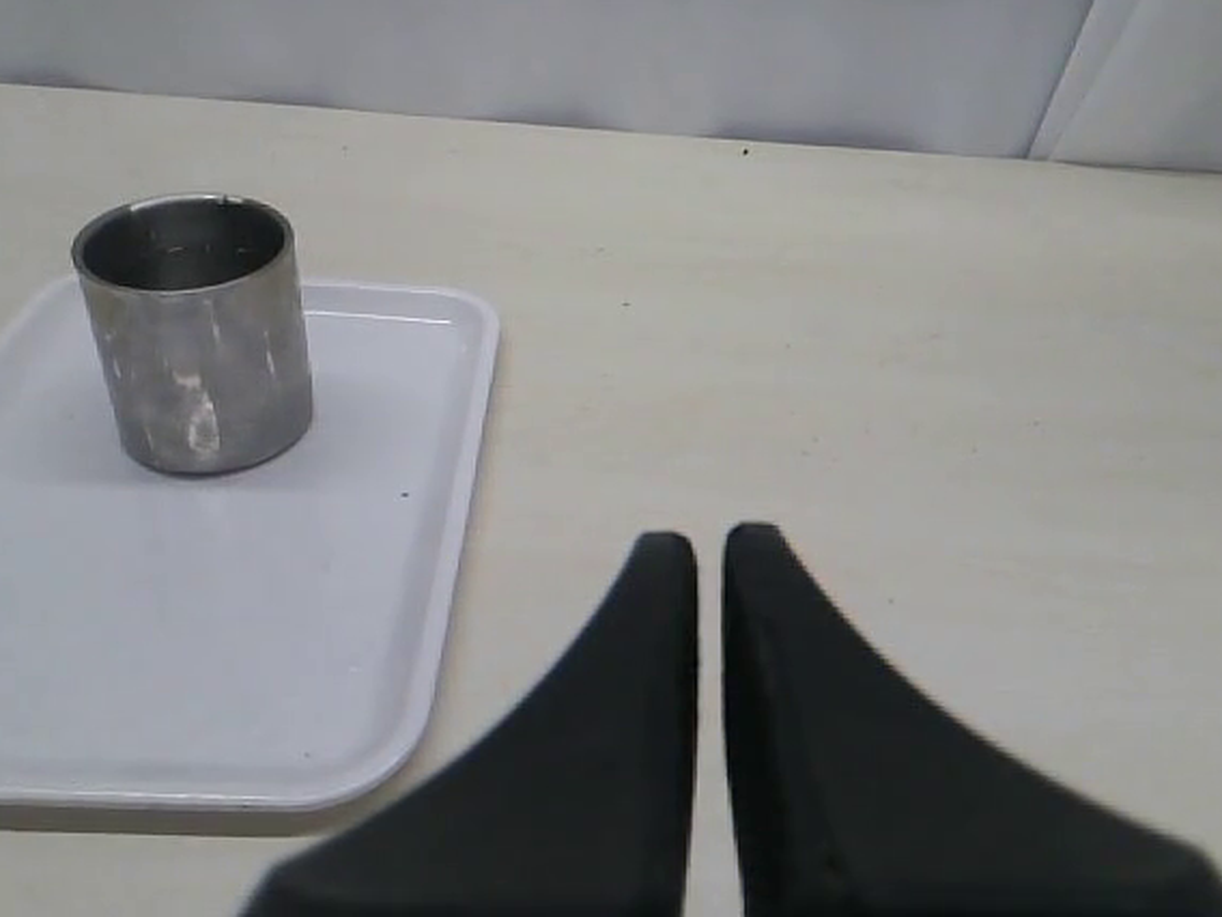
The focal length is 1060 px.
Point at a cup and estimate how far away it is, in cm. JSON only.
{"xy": [190, 334], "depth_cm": 37.2}
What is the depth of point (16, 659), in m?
0.325
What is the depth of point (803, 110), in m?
0.712
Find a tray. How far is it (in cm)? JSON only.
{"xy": [194, 638], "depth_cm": 34.0}
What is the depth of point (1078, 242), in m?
0.649
